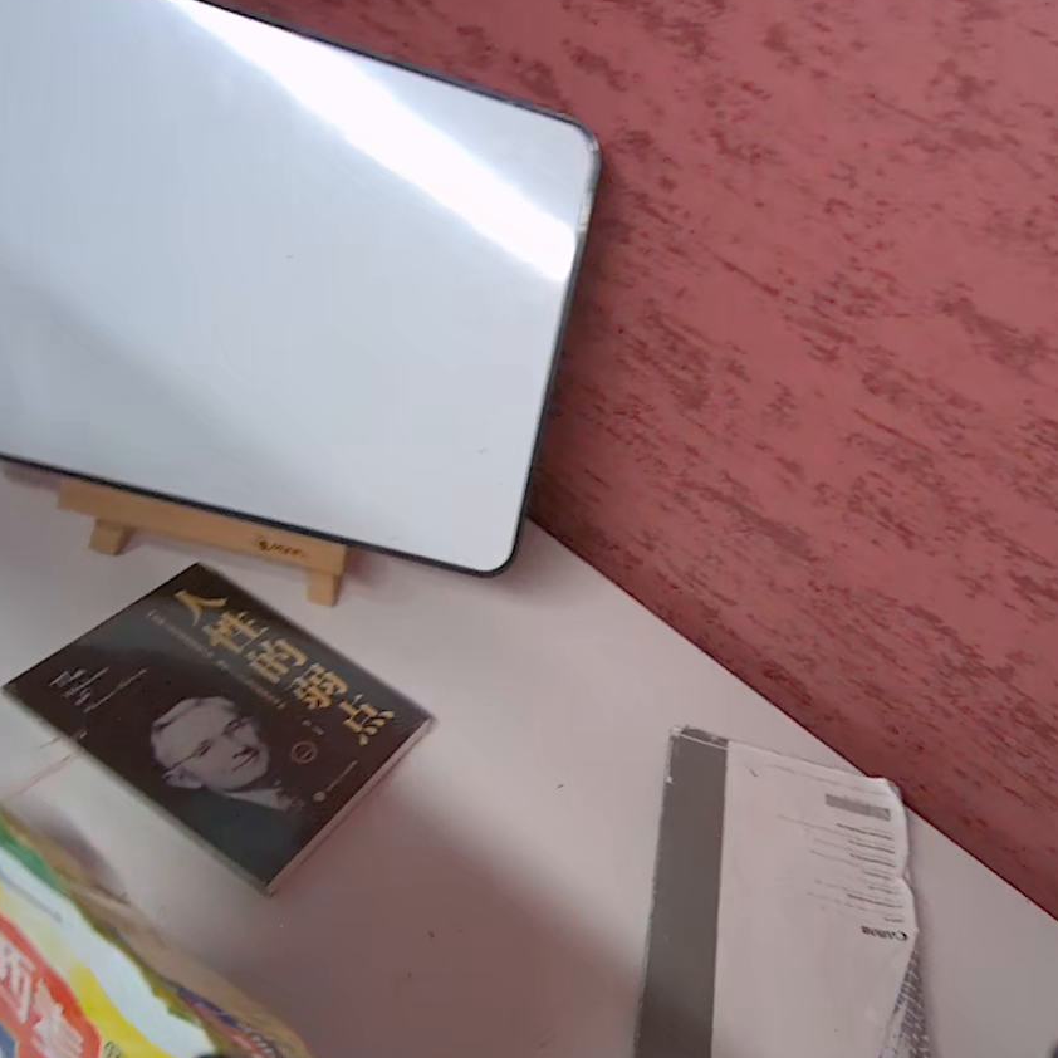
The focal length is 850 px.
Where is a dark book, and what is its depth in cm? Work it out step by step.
Location: (239, 721)
Opposite edges: (144, 798), (284, 618)
Size in the image = √((284 − 144)² + (798 − 618)²) = 228 px
True size ≈ 14.6 cm
Depth = focal length × true size ÷ size in the image = 850 × 14.6 ÷ 228 = 54.4 cm
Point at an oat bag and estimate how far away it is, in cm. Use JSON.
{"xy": [54, 1015], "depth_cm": 23.5}
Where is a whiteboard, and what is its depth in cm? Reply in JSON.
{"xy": [246, 240], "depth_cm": 55.5}
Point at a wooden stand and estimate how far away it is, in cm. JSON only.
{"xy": [121, 513], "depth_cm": 58.1}
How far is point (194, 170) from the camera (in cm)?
54.1
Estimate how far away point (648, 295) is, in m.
0.62
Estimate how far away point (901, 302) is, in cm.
51.8
